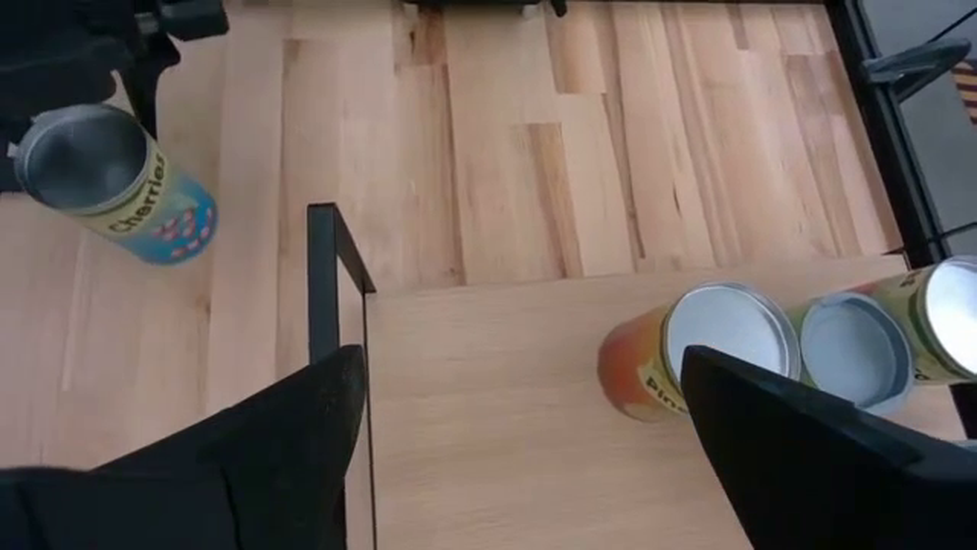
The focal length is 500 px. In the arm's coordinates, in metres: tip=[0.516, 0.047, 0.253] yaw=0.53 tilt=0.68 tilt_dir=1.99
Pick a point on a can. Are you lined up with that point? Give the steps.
Can: at (93, 168)
Spot straight below the gripper: (472, 413)
Gap right in the picture ≈ -0.199 m
Gap up in the picture ≈ 0.113 m
Picture right, in the arm's axes = (cos(yaw), sin(yaw)) = (cos(0.53), sin(0.53)) = (0.863, 0.506)
Picture up, in the arm's axes = (-sin(yaw), cos(yaw)) = (-0.506, 0.863)
Move = gap right · picture right + gap up · picture up = -0.199 · (0.863, 0.506) + 0.113 · (-0.506, 0.863) = (-0.229, -0.003) m
Goal = tip + move = (0.516, 0.047) + (-0.229, -0.003) = (0.287, 0.044) m
Distance to move = √((-0.229)² + (-0.003)²) = 0.229 m
Lined up (within 0.02 m)? 0.229 ≥ 0.02, so no
